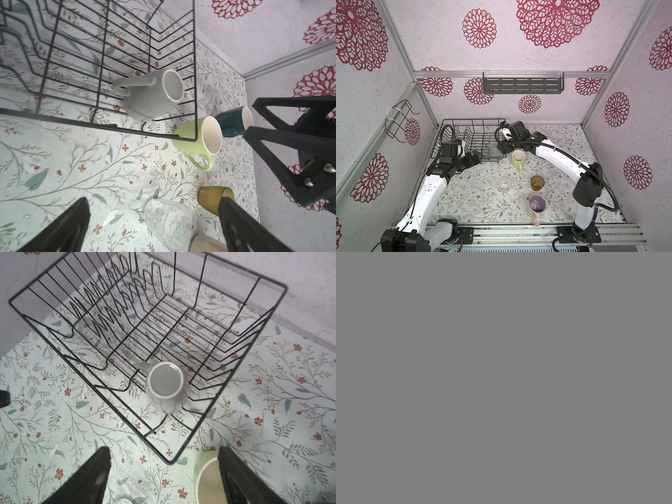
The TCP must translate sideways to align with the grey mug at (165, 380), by 0.003 m right.
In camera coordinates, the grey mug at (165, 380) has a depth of 0.203 m.
